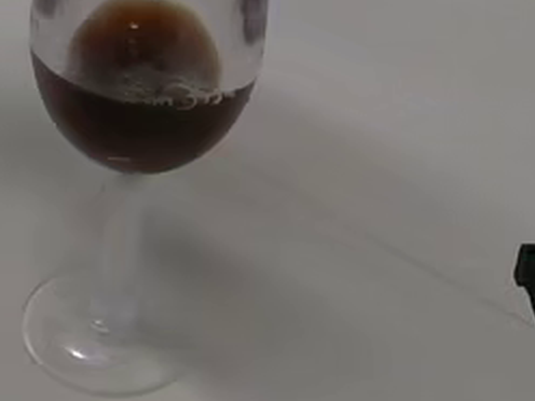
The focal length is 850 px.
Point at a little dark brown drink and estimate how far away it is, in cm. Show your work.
Position in the image: (139, 104)
Edges: (72, 142), (208, 36)
Apparent span = √((208 - 72)² + (142 - 36)²) = 172 px
True span ≈ 5.1 cm
Depth = focal length × true span / apparent span = 850 × 5.1 / 172 = 25.2 cm
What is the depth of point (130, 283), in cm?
30.6
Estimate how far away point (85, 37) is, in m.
0.232
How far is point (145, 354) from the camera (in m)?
0.311
